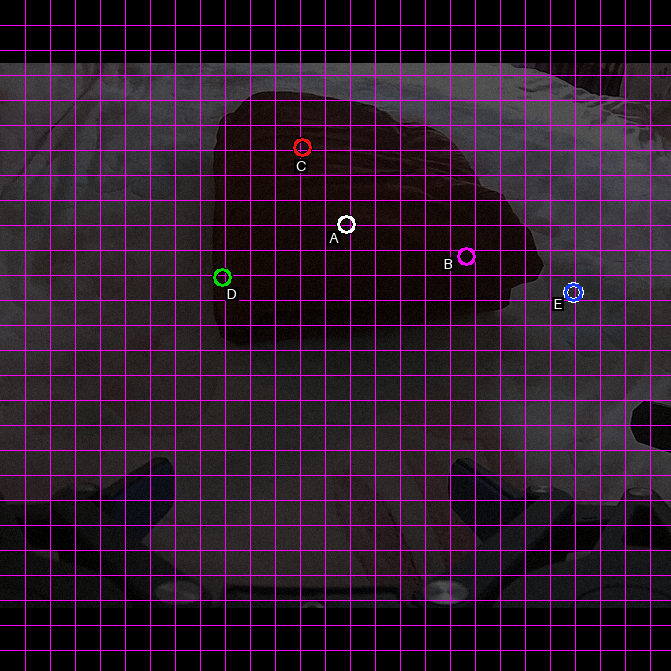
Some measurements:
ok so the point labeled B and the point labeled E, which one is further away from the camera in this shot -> When the point labeled B and the point labeled E are compared by camera distance, the farther is the point labeled E.
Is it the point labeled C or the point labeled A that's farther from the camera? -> Seen from the camera, of the point labeled C and the point labeled A the further one is the point labeled C.
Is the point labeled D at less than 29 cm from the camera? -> no
